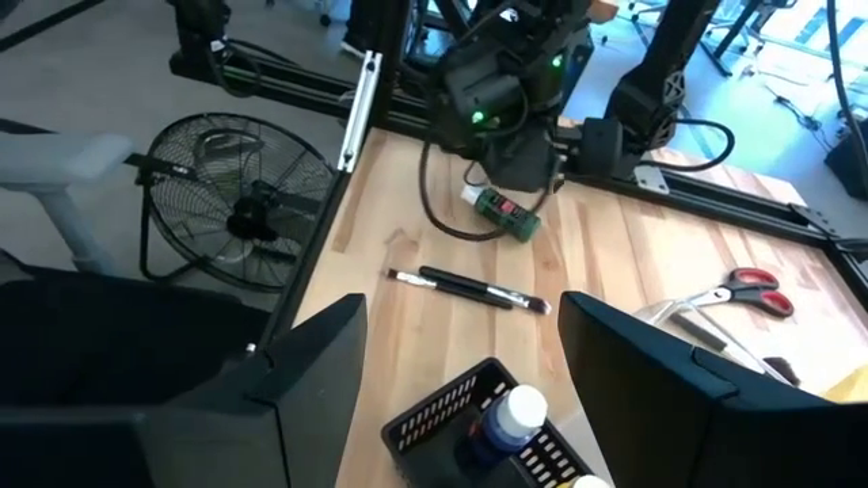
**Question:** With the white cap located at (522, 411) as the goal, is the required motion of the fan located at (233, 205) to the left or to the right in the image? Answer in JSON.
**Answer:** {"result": "right"}

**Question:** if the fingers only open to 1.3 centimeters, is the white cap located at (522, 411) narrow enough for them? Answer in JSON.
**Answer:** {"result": false}

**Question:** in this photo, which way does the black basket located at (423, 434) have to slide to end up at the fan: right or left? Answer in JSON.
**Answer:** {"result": "left"}

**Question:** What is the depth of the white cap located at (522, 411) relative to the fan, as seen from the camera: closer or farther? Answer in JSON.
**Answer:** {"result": "closer"}

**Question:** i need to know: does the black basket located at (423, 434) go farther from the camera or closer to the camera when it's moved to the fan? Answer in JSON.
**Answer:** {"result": "farther"}

